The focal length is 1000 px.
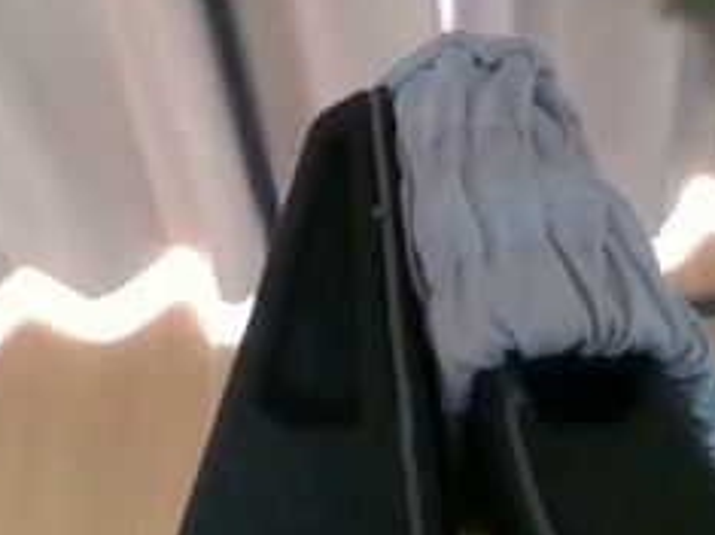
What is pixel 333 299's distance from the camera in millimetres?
98

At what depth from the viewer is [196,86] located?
95.5cm

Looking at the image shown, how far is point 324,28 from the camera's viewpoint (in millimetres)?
904

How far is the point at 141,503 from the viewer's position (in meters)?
1.143

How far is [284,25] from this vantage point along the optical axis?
0.895 metres

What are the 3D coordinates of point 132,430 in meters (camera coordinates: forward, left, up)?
(1.199, 0.271, -0.192)

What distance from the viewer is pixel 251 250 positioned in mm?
1188

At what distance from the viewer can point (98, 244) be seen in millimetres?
1155

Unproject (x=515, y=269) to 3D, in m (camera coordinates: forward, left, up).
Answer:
(0.101, -0.016, 0.000)

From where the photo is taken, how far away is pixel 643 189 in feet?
3.707

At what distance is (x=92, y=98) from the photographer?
3.167 ft
